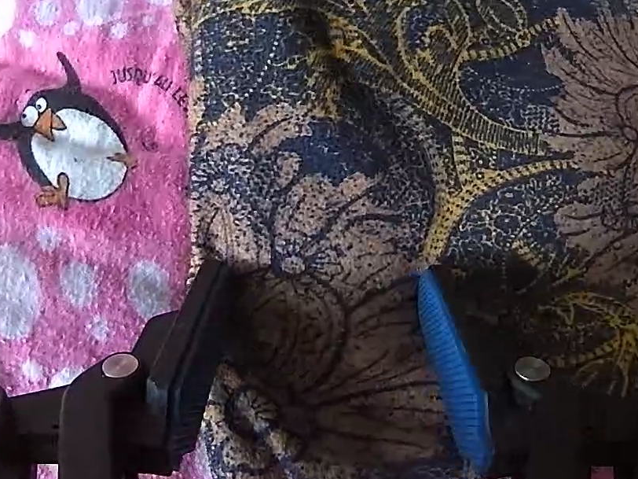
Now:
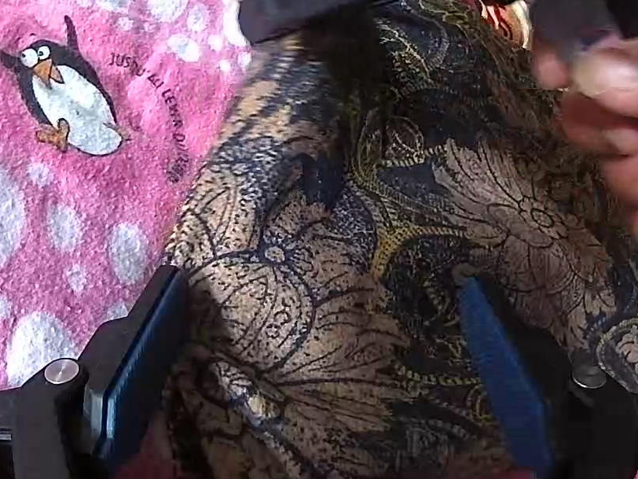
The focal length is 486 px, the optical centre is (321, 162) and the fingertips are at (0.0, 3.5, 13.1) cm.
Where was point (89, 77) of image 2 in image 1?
[91, 110]
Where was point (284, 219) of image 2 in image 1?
[301, 219]
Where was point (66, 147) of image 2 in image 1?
[67, 203]
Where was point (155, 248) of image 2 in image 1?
[177, 278]
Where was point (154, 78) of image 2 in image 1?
[161, 80]
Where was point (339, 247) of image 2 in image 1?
[383, 231]
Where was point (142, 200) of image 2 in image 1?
[156, 231]
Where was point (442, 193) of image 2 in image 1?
[549, 98]
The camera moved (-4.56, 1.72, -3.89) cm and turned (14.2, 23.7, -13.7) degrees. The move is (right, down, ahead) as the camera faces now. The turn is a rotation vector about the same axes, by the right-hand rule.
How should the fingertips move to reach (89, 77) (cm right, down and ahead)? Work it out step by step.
In image 1: (91, 110)
Lens distortion: large, but it mostly cancels out here
With the camera's turn undone = (91, 110) rotated by (-14.2, -23.7, 13.7) degrees = (-217, 133)
Disparity in x = -217 - 89 = -306 px
Pixels from centre = -217 - 321 = -538 px
Depth = (focal length · move right - pixels from centre · move ahead) / disparity = (486 · (-4.56) - (-538) · (-3.89)) / (-306) = (-2216.16 - 2092.82) / (-306) = -4308.98 / (-306) = 14.1 cm
Right of the camera ≈ -7.4 cm
Down from the camera ≈ -2.7 cm
Offset = (right, down, depth) - fingertips = (-7.4, -2.7, 14.1) - (0.0, 3.5, 13.1) = (-7.4, -6.2, 1.0) cm
If I closed now, would that point be between the fingertips? no
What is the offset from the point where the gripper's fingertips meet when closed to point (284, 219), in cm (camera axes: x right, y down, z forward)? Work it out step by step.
In image 1: (301, 219)
Lens distortion: small
With the camera's turn undone = (301, 219) rotated by (-14.2, -23.7, 13.7) degrees = (43, 328)
Disparity in x = 43 - 284 = -241 px
Pixels from centre = 43 - 321 = -278 px
Depth = (focal length · move right - pixels from centre · move ahead) / disparity = (486 · (-4.56) - (-278) · (-3.89)) / (-241) = (-2216.16 - 1081.42) / (-241) = -3297.58 / (-241) = 13.7 cm
Right of the camera = (x - centre x) · depth / focal length = (284 - 321) · 13.7 / 486 = -1.0 cm
Down from the camera = (y - centre y) · depth / focal length = (219 - 162) · 13.7 / 486 = 1.6 cm
Offset = (right, down, depth) - fingertips = (-1.0, 1.6, 13.7) - (0.0, 3.5, 13.1) = (-1.0, -1.9, 0.6) cm
If I closed now, would that point be between the fingertips? maybe
